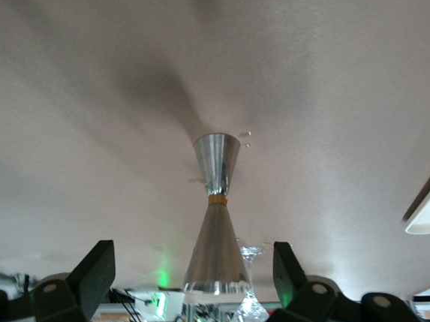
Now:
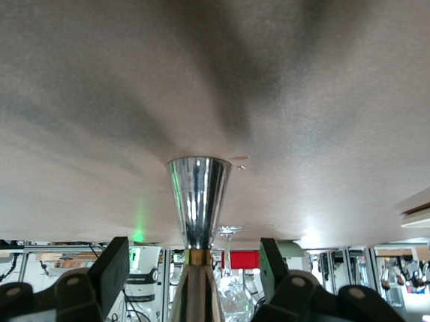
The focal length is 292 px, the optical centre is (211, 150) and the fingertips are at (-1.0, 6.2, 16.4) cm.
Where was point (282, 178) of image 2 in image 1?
[286, 157]
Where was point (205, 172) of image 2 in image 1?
[221, 149]
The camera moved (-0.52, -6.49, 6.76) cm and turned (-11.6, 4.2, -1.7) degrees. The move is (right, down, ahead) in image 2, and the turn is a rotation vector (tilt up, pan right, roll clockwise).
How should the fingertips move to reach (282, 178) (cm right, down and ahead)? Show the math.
In image 1: (286, 157)
Lens distortion: small
Without the rotation = (286, 157) rotated by (11.6, -4.2, 1.7) degrees = (265, 100)
Disparity in y = 100 - 178 = -78 px
Pixels from centre = 100 - 150 = -50 px
Depth = (focal length * move down - pixels from centre * move ahead) / disparity = (292 * (-6.49) - (-50) * 6.76) / (-78) = (-1895.08 - (-338)) / (-78) = -1557.08 / (-78) = 20.0 cm
Right of the camera = (x - centre x) * depth / focal length = (282 - 211) * 20.0 / 292 = 4.9 cm
Down from the camera = (y - centre y) * depth / focal length = (178 - 150) * 20.0 / 292 = 1.9 cm
From the fingertips = (right, down, depth) - fingertips = (4.9, 1.9, 20.0) - (-1.0, 6.2, 16.4) = (5.9, -4.3, 3.6) cm
Would the fingertips close on that exact spot? no
